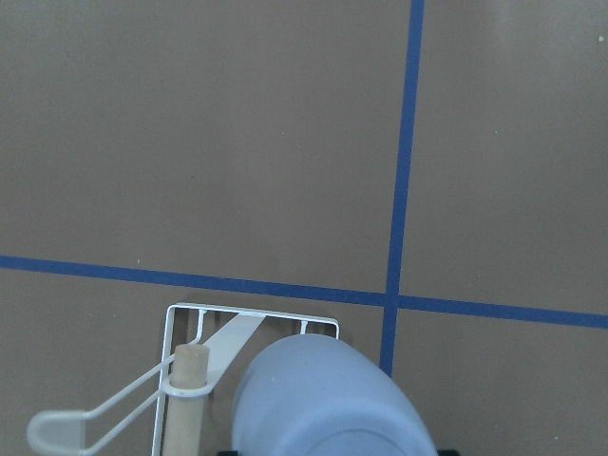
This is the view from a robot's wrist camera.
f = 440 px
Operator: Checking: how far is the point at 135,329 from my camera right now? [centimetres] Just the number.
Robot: 35.2
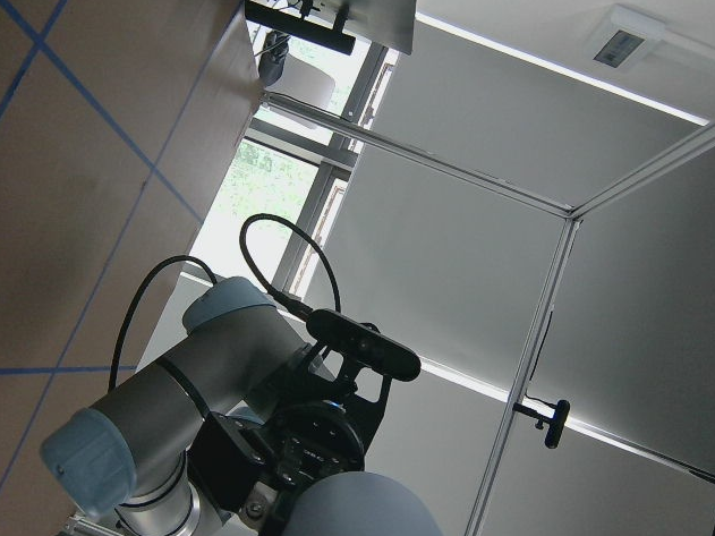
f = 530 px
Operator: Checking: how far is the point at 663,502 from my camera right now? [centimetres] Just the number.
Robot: 256.8
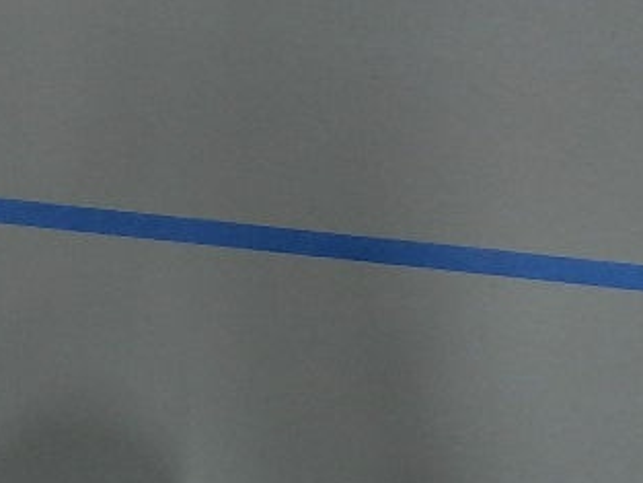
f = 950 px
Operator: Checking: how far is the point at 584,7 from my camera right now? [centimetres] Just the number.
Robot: 35.8
